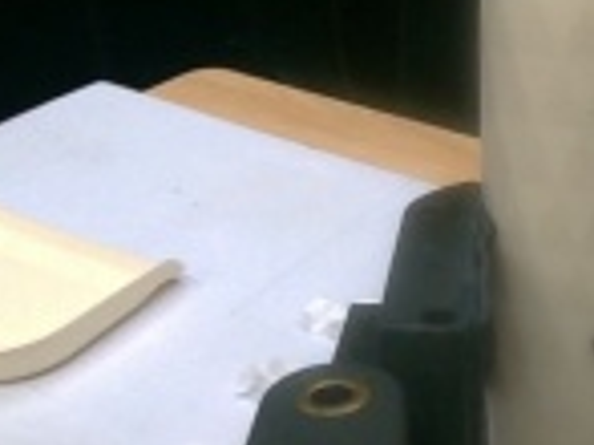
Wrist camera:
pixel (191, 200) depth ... 52.7 cm
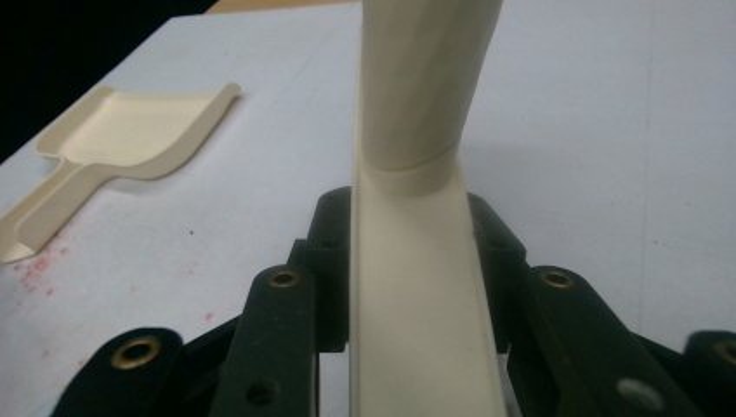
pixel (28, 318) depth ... 22.3 cm
